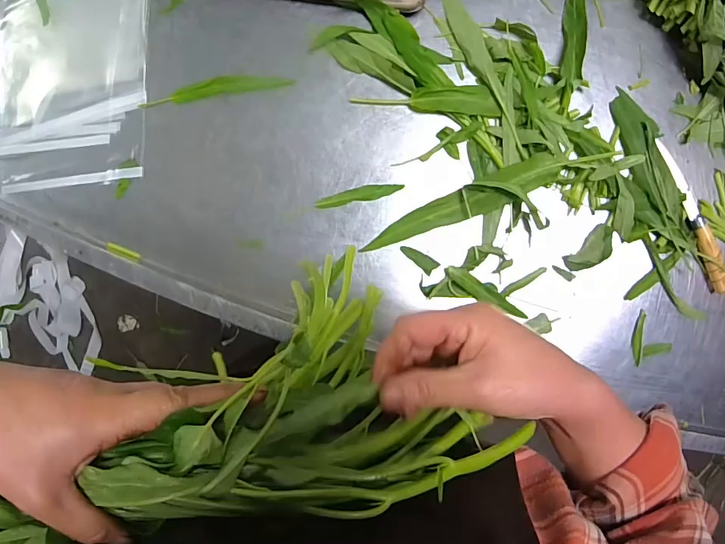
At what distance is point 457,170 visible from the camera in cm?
45.4

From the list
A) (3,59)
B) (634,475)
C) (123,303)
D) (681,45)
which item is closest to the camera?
(634,475)

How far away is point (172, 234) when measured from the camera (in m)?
0.484

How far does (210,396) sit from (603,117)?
0.470 m

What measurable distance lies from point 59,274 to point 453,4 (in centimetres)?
139.2

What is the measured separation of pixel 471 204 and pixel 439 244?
0.169ft

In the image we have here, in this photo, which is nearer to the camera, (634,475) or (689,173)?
(634,475)

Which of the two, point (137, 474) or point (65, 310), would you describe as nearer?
point (137, 474)

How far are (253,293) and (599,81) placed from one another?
0.447 metres

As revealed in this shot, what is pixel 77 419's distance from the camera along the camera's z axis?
0.157 meters

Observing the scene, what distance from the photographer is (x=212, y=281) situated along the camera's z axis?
0.481m

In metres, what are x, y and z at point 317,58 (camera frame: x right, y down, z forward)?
(-0.044, -0.229, 0.465)

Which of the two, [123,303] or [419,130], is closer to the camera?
[419,130]

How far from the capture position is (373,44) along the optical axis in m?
0.456

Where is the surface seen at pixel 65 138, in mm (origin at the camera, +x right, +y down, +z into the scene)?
(-374, -165, 489)

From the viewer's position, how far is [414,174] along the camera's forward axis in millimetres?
461

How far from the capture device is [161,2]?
477 millimetres

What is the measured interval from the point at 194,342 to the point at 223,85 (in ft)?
2.923

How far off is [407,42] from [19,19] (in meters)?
0.564

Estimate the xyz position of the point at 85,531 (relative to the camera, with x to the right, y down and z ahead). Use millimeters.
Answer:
(-111, 116, 152)

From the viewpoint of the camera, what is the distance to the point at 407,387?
0.246 m

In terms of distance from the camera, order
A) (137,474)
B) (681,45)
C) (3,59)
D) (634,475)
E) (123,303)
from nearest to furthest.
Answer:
(137,474) → (634,475) → (681,45) → (3,59) → (123,303)

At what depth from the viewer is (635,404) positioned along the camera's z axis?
0.451m
